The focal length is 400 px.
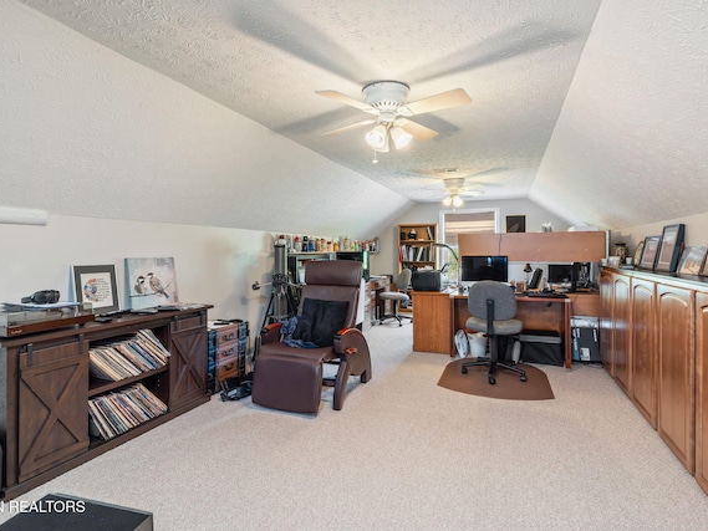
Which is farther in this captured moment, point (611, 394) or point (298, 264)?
point (298, 264)

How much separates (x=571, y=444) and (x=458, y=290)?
103 inches

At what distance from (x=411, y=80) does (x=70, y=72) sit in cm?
189

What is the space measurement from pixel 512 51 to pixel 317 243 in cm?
411

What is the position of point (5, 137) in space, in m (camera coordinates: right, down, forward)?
(-1.88, -0.69, 2.23)

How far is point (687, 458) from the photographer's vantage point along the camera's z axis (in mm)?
2113

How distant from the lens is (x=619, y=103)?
2.16 meters

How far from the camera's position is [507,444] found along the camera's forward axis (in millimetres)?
2581

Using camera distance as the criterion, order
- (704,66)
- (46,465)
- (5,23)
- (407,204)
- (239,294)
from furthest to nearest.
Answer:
(407,204)
(239,294)
(46,465)
(5,23)
(704,66)

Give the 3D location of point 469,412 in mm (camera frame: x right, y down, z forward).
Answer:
(922, 1165, 3113)

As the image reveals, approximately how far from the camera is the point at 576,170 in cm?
377

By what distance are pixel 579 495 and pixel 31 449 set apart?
293cm

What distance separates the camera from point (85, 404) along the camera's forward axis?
2512 millimetres

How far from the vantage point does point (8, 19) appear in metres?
1.79

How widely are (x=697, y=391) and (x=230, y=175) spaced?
3681mm

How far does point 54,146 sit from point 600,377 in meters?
4.80

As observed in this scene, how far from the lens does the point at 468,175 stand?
538 centimetres

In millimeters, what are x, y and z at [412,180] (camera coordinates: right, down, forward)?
(854, -1224, 5714)

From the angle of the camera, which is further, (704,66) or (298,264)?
(298,264)

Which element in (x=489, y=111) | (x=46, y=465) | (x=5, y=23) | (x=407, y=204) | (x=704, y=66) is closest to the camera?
(x=704, y=66)

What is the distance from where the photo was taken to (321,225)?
5933 millimetres

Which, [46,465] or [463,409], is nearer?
[46,465]

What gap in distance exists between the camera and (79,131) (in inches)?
95.9
